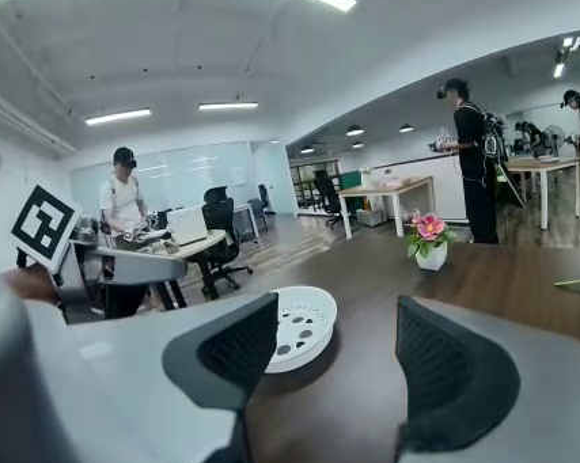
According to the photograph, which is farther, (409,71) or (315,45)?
(315,45)

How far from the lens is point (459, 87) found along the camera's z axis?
107.7 centimetres

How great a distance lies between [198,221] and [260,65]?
12.135ft

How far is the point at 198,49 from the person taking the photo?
275.5 centimetres

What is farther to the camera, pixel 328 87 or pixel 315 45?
pixel 328 87

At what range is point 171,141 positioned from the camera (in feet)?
14.532

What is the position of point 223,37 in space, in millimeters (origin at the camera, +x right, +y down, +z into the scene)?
(-1305, -3101, 2537)

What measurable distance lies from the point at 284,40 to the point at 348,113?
1.786m

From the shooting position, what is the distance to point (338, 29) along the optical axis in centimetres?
232.0

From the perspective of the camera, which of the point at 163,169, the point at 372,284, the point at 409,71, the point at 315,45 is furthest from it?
the point at 163,169

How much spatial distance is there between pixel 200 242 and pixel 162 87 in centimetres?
428.9

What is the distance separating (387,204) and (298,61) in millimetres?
3390

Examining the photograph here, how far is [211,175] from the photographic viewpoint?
16.350ft

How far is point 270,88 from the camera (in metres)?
4.432

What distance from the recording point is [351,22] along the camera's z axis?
6.974ft

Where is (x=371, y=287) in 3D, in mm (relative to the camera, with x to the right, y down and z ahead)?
(190, 139, 467)

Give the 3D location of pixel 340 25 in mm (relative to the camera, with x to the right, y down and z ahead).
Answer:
(622, -3271, 2221)

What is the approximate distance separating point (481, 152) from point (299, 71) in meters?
4.190

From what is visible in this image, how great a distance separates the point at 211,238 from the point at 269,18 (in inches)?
127.33

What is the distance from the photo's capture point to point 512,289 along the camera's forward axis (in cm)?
24.6

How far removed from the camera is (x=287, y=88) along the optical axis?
14.928ft

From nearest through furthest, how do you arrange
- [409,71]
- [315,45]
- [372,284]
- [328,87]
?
1. [372,284]
2. [409,71]
3. [315,45]
4. [328,87]

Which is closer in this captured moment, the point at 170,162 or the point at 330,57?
the point at 330,57
